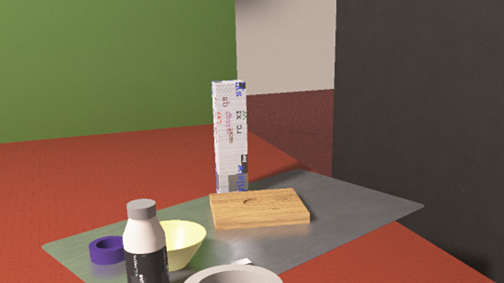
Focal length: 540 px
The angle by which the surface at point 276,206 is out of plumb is 90°.
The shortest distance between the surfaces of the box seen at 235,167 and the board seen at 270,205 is 1.5 cm.
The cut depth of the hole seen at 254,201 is 0.4 cm.
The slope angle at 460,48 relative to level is 90°.
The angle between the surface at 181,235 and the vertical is 33°.
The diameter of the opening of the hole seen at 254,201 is 3.6 cm.
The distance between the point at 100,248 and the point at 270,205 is 27.2 cm.
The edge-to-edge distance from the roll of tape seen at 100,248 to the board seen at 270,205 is 13.2 cm.
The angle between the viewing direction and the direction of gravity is 76°.
